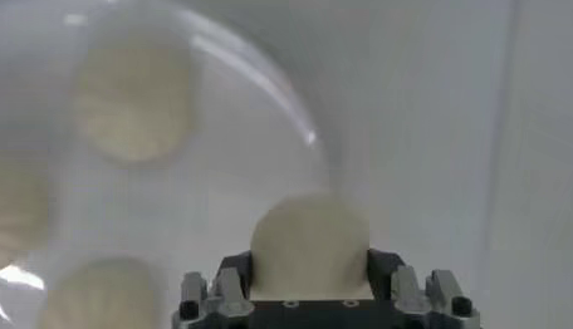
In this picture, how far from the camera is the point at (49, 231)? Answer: Around 302 mm
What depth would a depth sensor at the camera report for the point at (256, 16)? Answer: Around 352 mm
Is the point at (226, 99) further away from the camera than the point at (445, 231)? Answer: No
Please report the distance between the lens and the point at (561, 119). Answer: Around 359 mm
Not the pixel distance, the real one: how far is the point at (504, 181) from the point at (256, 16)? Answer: Around 278 mm
